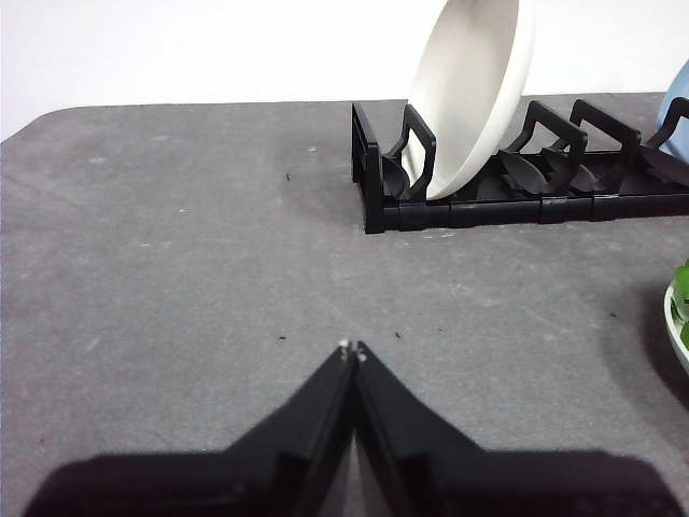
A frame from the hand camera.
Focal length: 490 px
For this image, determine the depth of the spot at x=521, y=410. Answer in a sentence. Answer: The depth is 10.4 inches.
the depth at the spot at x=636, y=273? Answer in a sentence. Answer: I'd estimate 14.6 inches.
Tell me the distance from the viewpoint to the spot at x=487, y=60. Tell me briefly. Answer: Looks like 16.6 inches.
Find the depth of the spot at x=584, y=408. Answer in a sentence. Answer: It's 10.5 inches away.
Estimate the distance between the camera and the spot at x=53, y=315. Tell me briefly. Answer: 12.7 inches, roughly.
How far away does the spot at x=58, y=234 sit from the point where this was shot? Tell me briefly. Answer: 16.1 inches, roughly.
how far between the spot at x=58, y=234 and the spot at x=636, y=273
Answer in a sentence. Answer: It comes to 18.2 inches.
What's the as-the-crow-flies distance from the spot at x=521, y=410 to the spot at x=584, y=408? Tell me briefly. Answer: Roughly 1.3 inches.
